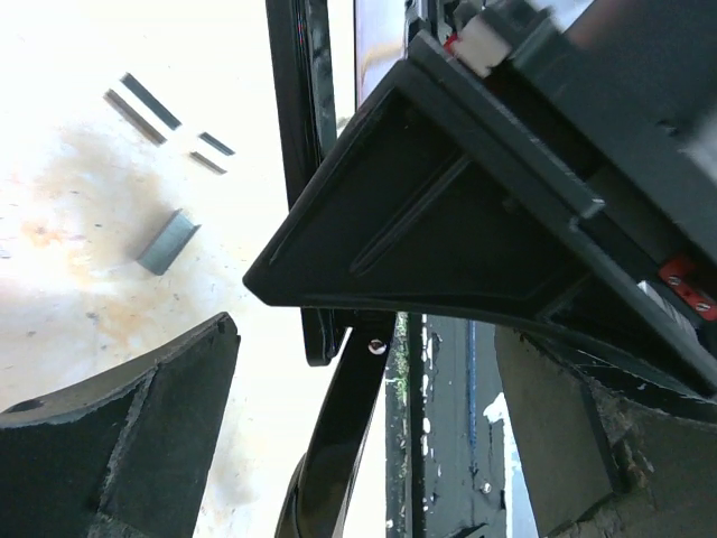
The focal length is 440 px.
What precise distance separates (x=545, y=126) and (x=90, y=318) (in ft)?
0.65

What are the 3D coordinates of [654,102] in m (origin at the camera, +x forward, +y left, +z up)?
(0.089, -0.060, 0.034)

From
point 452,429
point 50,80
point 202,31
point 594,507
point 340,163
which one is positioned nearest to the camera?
point 594,507

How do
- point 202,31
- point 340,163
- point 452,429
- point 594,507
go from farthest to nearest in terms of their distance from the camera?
1. point 452,429
2. point 202,31
3. point 340,163
4. point 594,507

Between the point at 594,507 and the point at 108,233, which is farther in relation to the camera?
the point at 108,233

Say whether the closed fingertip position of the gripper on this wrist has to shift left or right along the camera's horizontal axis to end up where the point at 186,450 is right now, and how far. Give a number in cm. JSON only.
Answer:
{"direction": "left", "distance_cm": 4.5}

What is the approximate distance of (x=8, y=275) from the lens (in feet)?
0.57

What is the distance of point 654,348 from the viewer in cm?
9.6

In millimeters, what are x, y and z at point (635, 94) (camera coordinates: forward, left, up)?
(90, -56, 36)

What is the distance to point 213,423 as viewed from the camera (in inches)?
4.94

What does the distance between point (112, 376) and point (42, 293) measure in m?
0.12

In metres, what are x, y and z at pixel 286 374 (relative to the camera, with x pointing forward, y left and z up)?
(0.262, 0.047, -0.063)

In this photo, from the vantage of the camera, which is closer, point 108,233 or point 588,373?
point 588,373

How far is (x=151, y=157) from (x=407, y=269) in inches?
6.39

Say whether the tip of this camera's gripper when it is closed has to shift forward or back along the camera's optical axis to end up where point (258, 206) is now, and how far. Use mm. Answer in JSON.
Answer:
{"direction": "forward", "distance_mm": 105}

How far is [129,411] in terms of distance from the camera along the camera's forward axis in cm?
8.2

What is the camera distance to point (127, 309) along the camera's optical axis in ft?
0.67

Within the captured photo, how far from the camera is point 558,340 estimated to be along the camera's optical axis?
102 millimetres

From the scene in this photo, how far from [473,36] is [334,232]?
0.189ft

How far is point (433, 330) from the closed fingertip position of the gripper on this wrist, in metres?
0.22

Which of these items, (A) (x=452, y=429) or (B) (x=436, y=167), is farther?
(A) (x=452, y=429)

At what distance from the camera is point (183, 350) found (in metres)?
0.11

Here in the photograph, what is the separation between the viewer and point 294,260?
0.413 feet

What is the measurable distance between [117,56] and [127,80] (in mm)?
11

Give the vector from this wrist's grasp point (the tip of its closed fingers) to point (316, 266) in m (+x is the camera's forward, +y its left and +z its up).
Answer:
(-0.025, 0.014, 0.020)

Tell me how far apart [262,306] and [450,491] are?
0.23 meters

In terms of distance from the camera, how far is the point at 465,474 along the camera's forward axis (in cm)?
37.4
